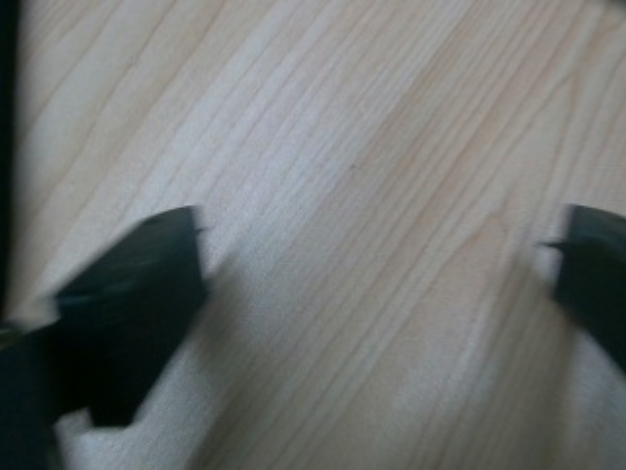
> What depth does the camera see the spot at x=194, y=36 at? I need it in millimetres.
133 mm
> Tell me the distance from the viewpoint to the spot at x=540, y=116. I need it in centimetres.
11.4 cm
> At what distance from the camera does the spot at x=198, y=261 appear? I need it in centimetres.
8.5 cm
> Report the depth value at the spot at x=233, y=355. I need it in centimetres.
9.8 cm
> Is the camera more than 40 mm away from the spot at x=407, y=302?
yes
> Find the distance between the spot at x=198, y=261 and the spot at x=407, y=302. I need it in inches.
1.9 in
